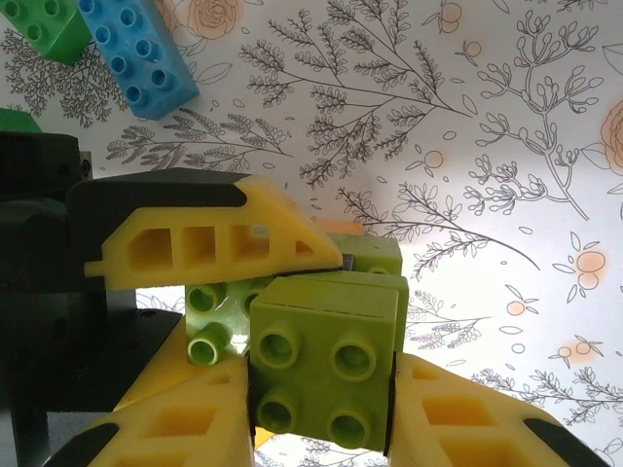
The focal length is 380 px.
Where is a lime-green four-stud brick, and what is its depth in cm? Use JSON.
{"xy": [326, 365], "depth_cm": 8.1}
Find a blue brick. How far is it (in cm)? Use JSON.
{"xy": [136, 49], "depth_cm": 18.4}
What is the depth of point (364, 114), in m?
0.195
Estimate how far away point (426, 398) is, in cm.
7.1
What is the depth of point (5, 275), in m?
0.081
